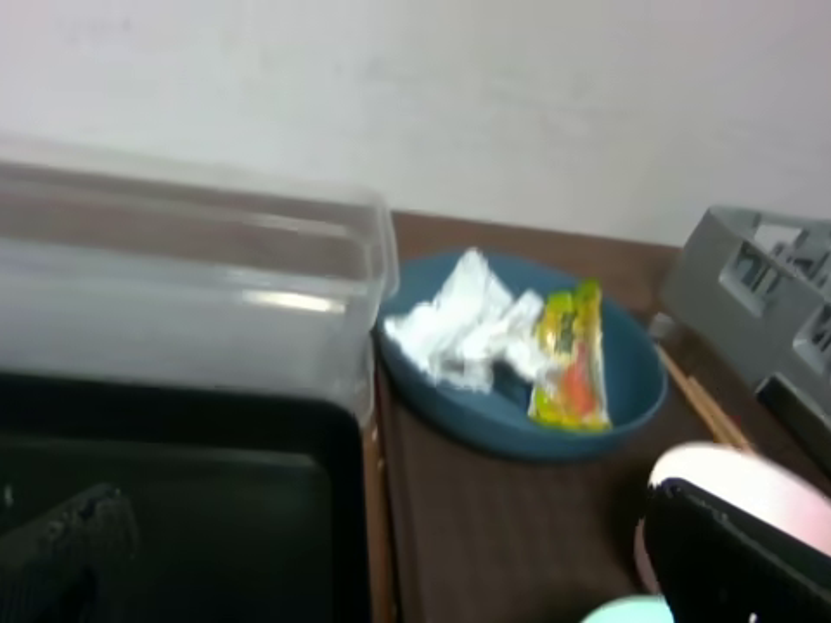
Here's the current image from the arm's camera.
Q1. How far do I shift left or right to line up with the blue plate near (482,417)?
A1. right 5.7 centimetres

Q2. How far in front of the tool tip does the blue plate near (482,417) sit along the tool axis, ignoring sideways offset?
A2. ~19.6 centimetres

